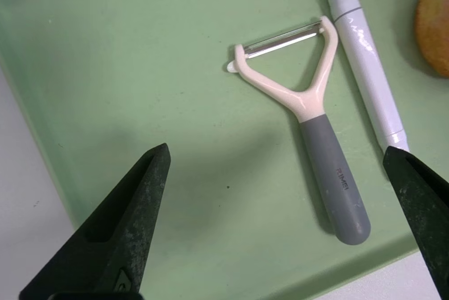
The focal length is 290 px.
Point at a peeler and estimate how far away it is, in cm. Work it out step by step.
Position in the image: (302, 102)
Opposite edges: (277, 35), (344, 242)
Size in the image = sqrt((344 - 277)^2 + (242 - 35)^2) = 218 px
Physical size: about 13.8 cm
Distance = focal length * physical size / size in the image = 290 * 13.8 / 218 = 18.4 cm
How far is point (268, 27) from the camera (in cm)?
18.2
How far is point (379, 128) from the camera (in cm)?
18.8
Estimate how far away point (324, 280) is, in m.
0.197
